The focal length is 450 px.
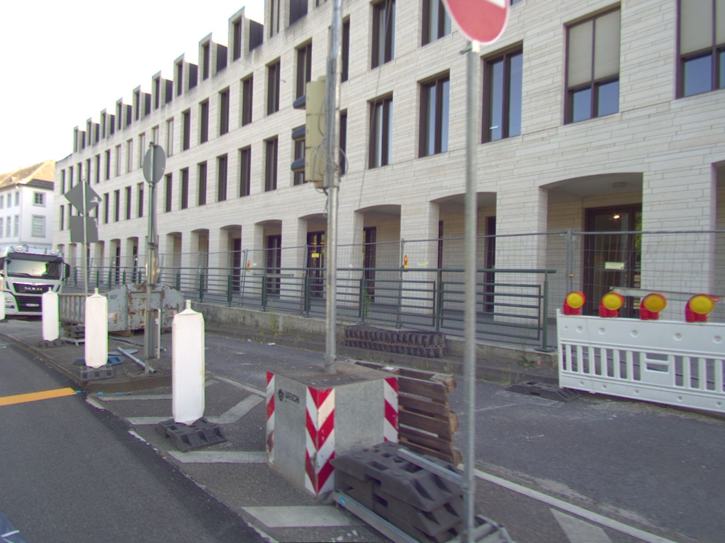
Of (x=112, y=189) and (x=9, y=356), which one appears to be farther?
(x=112, y=189)

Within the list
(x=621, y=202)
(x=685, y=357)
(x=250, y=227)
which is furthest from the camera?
(x=250, y=227)

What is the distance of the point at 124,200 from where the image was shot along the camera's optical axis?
3521cm

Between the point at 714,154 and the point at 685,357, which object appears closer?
the point at 685,357

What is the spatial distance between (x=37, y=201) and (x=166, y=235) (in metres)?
42.1

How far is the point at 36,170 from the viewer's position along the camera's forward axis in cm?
6003

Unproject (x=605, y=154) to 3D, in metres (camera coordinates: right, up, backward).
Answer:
(5.77, 2.72, -11.19)

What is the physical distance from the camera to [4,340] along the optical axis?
40.1ft

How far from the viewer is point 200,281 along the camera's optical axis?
15.5 meters

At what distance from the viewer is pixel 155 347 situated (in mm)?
10384

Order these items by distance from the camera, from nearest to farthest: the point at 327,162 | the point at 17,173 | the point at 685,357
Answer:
the point at 327,162, the point at 685,357, the point at 17,173

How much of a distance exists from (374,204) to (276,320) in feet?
21.6

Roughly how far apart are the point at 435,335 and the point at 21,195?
65077mm

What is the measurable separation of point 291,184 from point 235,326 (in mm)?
9001

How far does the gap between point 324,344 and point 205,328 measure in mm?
6011

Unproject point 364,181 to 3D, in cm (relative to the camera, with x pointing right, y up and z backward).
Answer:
(6, 331, -1709)

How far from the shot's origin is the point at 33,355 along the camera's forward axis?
9175mm

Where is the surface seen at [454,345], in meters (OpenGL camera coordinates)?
(1.60, -1.26, -8.04)

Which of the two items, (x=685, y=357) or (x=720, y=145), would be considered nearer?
(x=685, y=357)

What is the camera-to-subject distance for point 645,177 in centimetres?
1062

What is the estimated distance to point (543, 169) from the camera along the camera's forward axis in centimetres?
1229

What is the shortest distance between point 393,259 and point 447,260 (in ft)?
8.82

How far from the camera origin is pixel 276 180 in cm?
2184
